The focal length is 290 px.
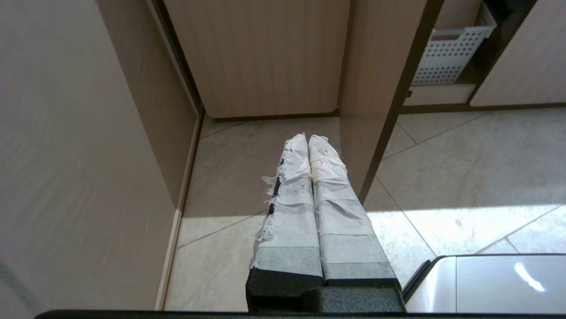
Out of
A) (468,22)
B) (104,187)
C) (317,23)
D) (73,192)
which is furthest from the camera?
(468,22)

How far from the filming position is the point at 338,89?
2.792 feet

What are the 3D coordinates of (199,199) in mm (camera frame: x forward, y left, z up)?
(828, 243, -103)

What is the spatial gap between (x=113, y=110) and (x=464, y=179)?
0.894m

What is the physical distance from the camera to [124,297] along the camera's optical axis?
1.714 ft

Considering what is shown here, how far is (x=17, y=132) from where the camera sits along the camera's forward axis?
1.066 ft

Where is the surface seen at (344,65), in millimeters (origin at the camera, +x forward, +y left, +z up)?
(772, -164, 264)

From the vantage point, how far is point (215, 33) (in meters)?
0.691

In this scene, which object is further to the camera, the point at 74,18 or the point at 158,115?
the point at 158,115

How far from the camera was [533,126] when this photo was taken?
91.6cm

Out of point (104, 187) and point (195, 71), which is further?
point (195, 71)

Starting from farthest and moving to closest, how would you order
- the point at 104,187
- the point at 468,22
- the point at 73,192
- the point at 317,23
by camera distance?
the point at 468,22
the point at 317,23
the point at 104,187
the point at 73,192

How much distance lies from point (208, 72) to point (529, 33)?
32.45 inches

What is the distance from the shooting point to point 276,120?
0.980 m

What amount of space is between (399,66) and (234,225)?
599 mm

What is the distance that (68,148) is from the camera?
40.0cm

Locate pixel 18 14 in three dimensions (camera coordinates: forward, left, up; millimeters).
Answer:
(332, 307, 172)

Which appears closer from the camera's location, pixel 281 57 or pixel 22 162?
pixel 22 162

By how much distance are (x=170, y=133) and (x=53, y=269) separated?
17.40 inches

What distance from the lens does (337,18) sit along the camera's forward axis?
26.27 inches

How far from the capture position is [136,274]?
567mm

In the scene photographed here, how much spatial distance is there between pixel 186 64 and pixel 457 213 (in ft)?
2.833

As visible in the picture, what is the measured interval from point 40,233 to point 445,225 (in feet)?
2.727
